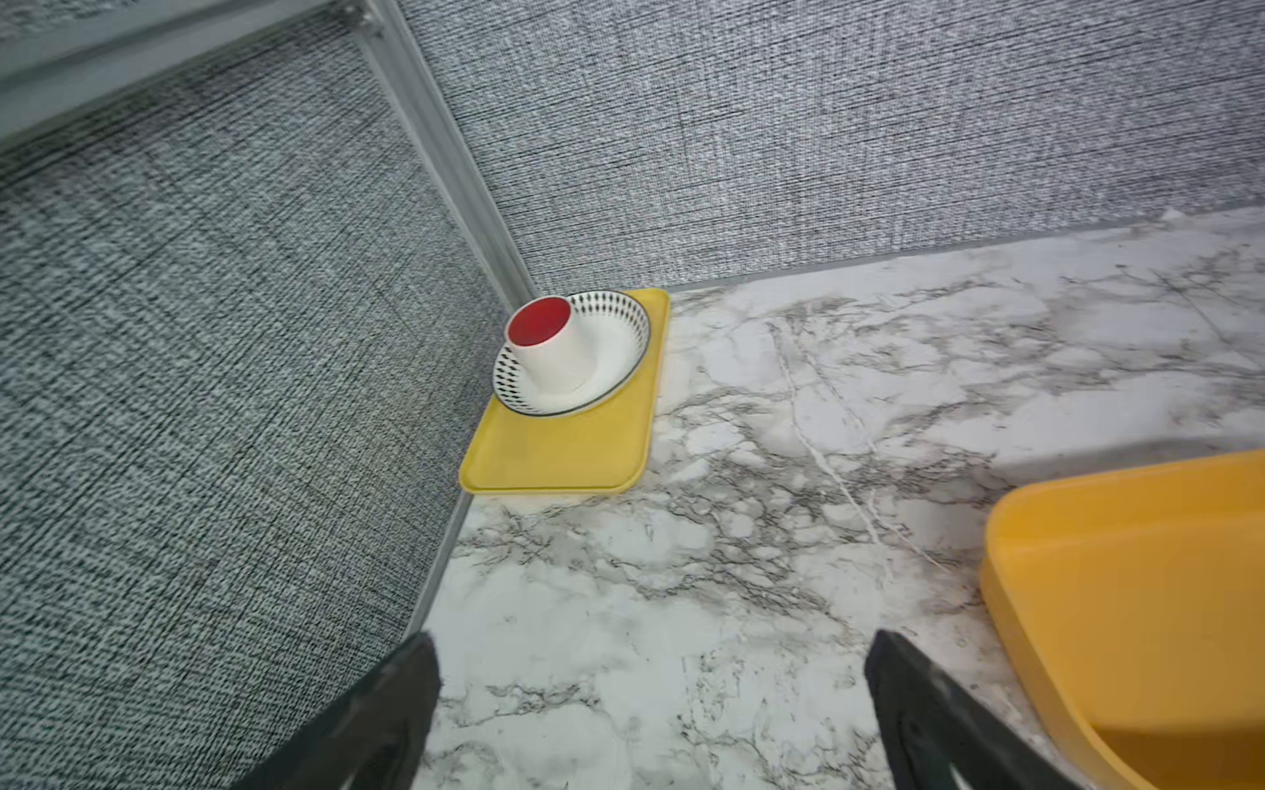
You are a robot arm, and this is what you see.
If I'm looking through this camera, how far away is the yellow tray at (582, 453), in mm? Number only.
471

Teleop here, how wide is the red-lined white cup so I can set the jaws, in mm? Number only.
77

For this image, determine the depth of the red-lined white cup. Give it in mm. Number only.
482

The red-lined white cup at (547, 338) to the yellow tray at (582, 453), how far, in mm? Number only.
124

